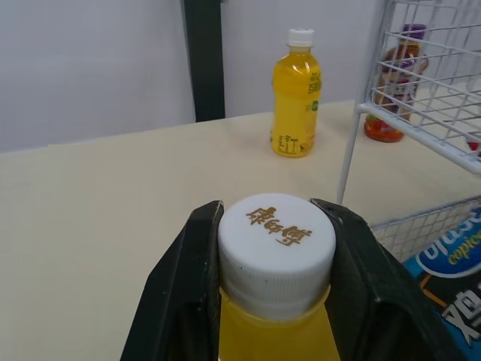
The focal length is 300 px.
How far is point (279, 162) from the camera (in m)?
0.401
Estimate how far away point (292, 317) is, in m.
0.073
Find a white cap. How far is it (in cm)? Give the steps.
Position in the image: (278, 238)
Edge pixels: (276, 193), (276, 319)
Span in the image = 319 − 193 = 126 px
True span ≈ 3.4 cm
Depth = focal length × true span / span in the image = 300 × 3.4 / 126 = 8.1 cm
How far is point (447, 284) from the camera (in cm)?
16.3
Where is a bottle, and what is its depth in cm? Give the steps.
Position in the image: (296, 79)
Edge pixels: (294, 157), (299, 29)
Span in the image = √((299 − 294)² + (157 − 29)²) = 128 px
True span ≈ 15.8 cm
Depth = focal length × true span / span in the image = 300 × 15.8 / 128 = 37.0 cm
